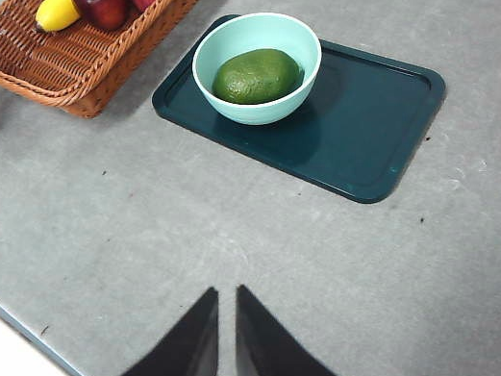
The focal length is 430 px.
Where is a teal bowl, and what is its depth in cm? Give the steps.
Location: (303, 51)
Endpoints: (214, 109), (301, 22)
Apparent span = sqrt((301 - 214)**2 + (109 - 22)**2) = 123 px
Physical span ~ 11.7 cm
Depth = focal length * physical span / apparent span = 430 * 11.7 / 123 = 40.9 cm
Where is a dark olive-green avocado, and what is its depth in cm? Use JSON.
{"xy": [256, 75], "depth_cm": 39.9}
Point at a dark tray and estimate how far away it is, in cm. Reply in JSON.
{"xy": [371, 112], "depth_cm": 42.1}
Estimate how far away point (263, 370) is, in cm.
7.9
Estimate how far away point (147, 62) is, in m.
0.511
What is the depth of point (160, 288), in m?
0.369
